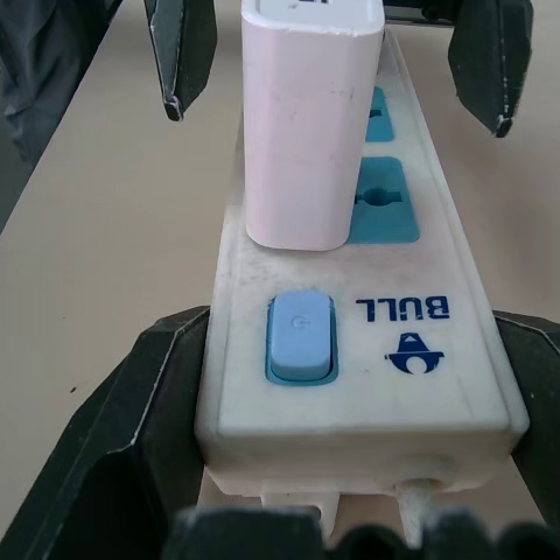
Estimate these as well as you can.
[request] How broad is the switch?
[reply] 11 mm
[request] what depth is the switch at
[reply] 81 mm
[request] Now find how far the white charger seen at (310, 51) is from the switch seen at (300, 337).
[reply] 48 mm
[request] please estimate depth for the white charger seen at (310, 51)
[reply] 75 mm
